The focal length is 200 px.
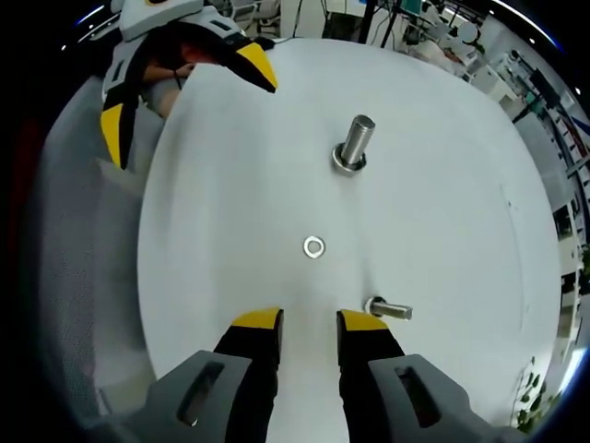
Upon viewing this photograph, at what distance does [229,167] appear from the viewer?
189 millimetres

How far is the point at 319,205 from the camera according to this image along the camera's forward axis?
18.2 centimetres

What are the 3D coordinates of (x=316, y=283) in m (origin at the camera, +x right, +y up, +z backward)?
(0.012, -0.049, -0.161)

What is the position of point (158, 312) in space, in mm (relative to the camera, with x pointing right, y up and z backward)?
(-143, -85, -142)

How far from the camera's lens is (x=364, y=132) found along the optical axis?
137 millimetres

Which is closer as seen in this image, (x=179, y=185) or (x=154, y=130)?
(x=179, y=185)

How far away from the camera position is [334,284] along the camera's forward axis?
0.531 ft

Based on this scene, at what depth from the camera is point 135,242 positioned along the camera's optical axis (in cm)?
17.3

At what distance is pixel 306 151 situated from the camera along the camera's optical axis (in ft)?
0.65

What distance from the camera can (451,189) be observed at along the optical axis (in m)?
0.20

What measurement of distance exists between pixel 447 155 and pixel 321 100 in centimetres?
20.2

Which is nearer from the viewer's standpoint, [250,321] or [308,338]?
[250,321]

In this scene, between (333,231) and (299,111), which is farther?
(299,111)

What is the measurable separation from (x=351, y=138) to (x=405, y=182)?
91mm

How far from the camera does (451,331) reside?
149 mm

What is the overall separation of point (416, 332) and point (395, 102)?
32.0cm

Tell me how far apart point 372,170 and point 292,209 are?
0.10 m

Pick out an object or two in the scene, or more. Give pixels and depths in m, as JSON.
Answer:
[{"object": "large bolt", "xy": [355, 142], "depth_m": 0.151}, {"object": "small washer", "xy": [314, 246], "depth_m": 0.171}, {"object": "small bolt", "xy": [388, 310], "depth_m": 0.122}]
